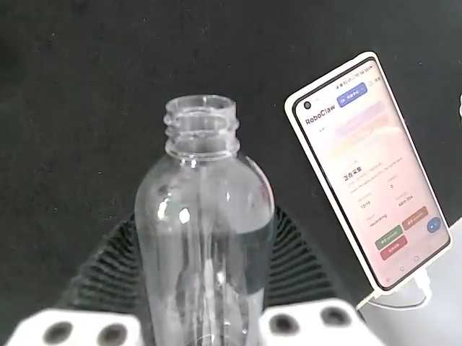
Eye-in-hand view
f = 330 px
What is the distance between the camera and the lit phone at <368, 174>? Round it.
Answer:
22 centimeters
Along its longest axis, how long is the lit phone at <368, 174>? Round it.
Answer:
15 centimeters
